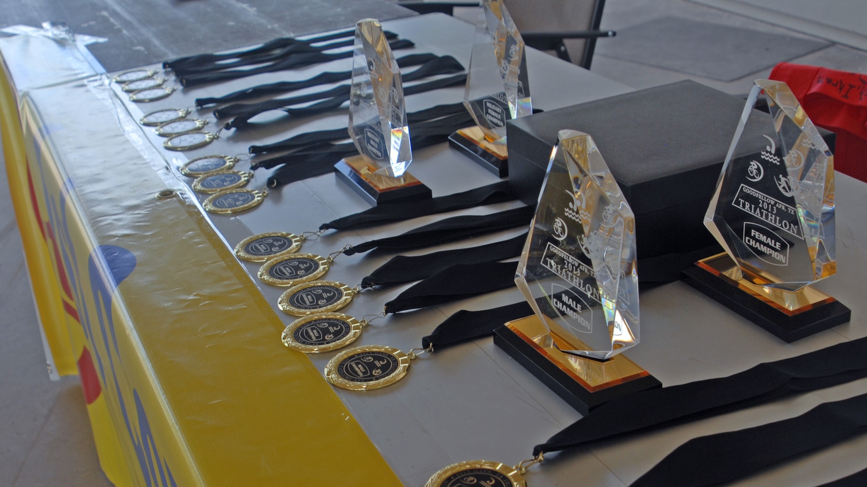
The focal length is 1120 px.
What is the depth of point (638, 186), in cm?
90.4
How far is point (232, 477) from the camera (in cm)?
75.8
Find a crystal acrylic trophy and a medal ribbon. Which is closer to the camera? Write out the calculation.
Crystal acrylic trophy: pixel (578, 282), depth ≈ 79.0 cm
Medal ribbon: pixel (305, 82), depth ≈ 148.9 cm
Depths: 79.0 < 148.9
Answer: crystal acrylic trophy
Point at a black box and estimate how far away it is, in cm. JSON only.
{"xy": [645, 154], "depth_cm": 94.8}
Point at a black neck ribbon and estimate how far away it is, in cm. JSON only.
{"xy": [520, 308], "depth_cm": 89.8}
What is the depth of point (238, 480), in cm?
75.5
